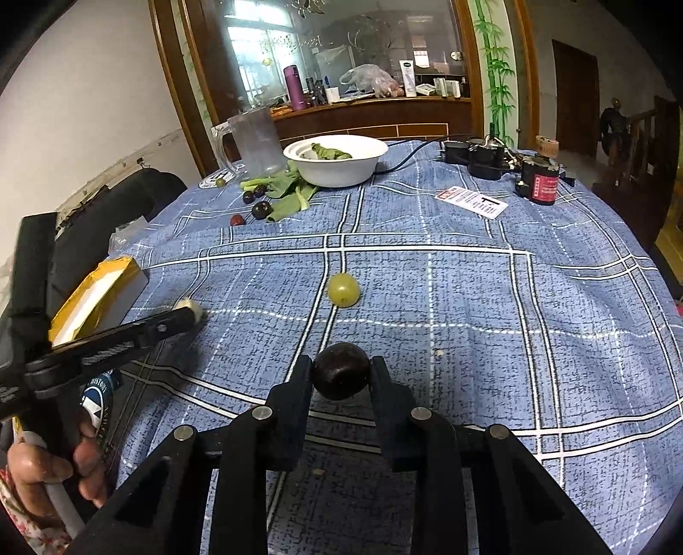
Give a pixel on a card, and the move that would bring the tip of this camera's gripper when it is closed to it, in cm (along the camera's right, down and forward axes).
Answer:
(472, 202), offset (16.3, -14.9, 14.5)

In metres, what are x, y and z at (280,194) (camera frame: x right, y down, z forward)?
(-0.087, -0.153, 0.374)

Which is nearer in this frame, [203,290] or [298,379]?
[298,379]

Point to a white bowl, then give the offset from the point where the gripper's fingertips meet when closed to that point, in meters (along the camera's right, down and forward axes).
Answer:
(337, 160), offset (0.000, -0.203, 0.167)

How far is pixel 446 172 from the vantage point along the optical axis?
0.345m

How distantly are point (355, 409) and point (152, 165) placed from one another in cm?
173.2

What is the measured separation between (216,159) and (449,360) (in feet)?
5.619

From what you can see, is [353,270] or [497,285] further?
[353,270]

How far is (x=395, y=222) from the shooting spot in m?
0.261

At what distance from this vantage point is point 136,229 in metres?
0.690

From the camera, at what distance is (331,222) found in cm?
28.0

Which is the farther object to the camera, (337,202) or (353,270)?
(337,202)

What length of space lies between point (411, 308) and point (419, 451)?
0.124 metres

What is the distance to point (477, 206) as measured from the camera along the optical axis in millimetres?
265

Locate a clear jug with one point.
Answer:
[252, 143]

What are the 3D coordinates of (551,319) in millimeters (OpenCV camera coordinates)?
(155, 18, 142)

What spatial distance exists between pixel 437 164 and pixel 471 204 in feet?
0.479

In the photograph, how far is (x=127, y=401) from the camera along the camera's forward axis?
16.0 cm

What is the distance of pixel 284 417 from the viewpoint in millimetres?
76

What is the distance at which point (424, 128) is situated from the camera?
829 millimetres

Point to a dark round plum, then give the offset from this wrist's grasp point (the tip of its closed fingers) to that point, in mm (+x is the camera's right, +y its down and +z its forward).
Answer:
(340,369), offset (0, -5, -22)
